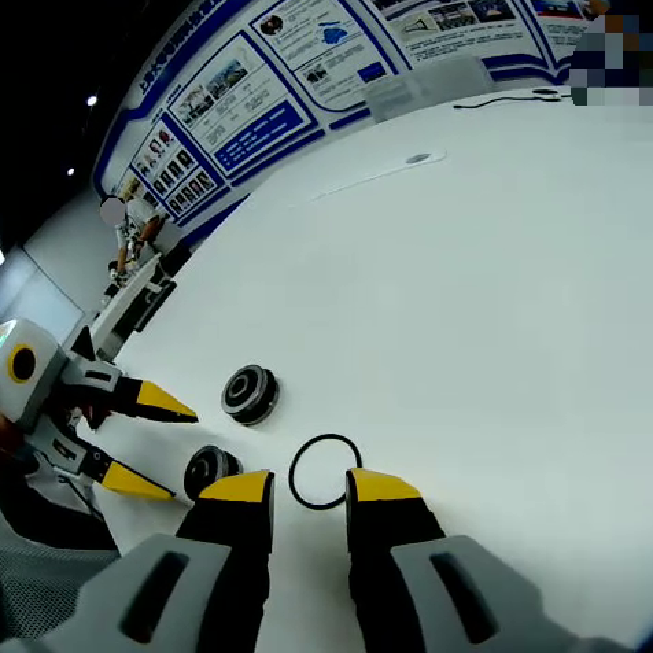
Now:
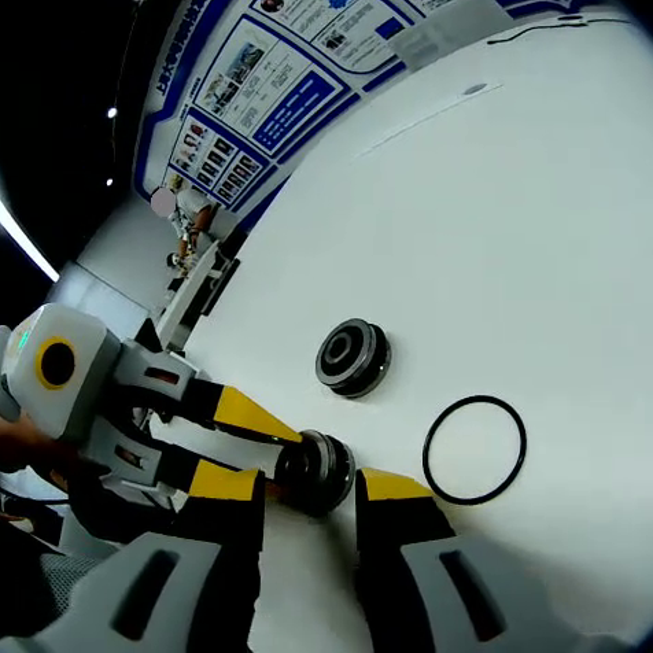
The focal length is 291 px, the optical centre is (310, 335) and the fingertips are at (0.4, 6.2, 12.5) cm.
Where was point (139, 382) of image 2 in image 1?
[81, 381]
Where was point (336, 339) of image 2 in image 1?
[238, 379]
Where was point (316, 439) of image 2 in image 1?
[216, 453]
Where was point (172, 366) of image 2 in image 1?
[105, 369]
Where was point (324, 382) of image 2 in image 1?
[225, 410]
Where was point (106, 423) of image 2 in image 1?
[48, 419]
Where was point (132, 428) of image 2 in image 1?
[66, 428]
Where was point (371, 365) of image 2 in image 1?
[261, 402]
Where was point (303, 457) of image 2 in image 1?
[205, 465]
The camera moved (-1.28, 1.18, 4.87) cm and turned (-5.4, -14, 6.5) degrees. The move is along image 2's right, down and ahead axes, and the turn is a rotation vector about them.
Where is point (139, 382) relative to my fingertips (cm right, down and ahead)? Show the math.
Match in image 1: (81, 381)
Lens distortion: too large to triangulate
Depth by eye ≈ 14.9 cm
Right of the camera ≈ -10.1 cm
Down from the camera ≈ 2.8 cm
Offset = (right, down, depth) − fingertips = (-10.1, 2.8, 14.9) − (0.4, 6.2, 12.5) = (-10.5, -3.4, 2.4) cm
If I closed now, would that point be between the fingertips? no
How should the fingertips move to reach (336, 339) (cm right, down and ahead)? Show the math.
Match in image 1: (238, 379)
Lens distortion: too large to triangulate
Depth by eye ≈ 16.3 cm
Right of the camera = (x − centre x) × depth ÷ focal length = (336 − 310) × 16.3 ÷ 291 = 1.5 cm
Down from the camera = (y − centre y) × depth ÷ focal length = (339 − 335) × 16.3 ÷ 291 = 0.2 cm
Offset = (right, down, depth) − fingertips = (1.5, 0.2, 16.3) − (0.4, 6.2, 12.5) = (1.1, -6.0, 3.8) cm
If I closed now, would that point be between the fingertips? no
